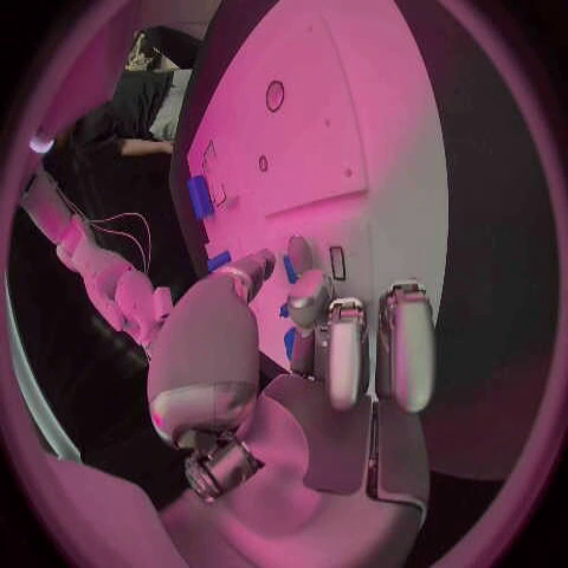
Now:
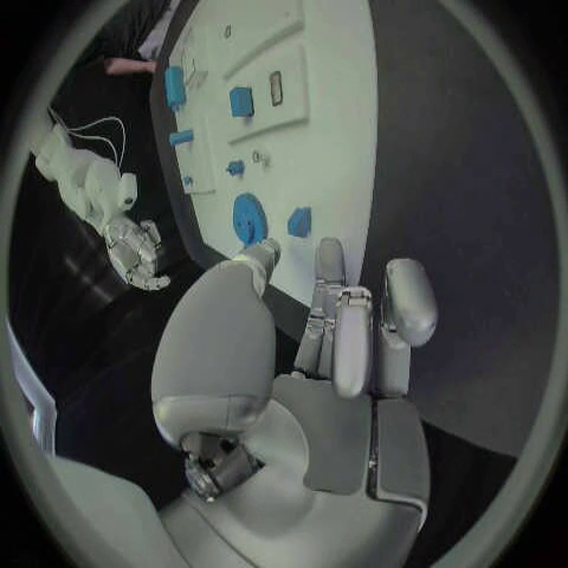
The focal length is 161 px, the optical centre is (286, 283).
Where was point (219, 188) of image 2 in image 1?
[263, 309]
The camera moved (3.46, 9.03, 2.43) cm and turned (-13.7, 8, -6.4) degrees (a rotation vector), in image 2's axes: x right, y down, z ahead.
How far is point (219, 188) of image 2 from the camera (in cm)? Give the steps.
In image 1: (263, 309)
Lens distortion: too large to triangulate
Depth ≈ 23.5 cm
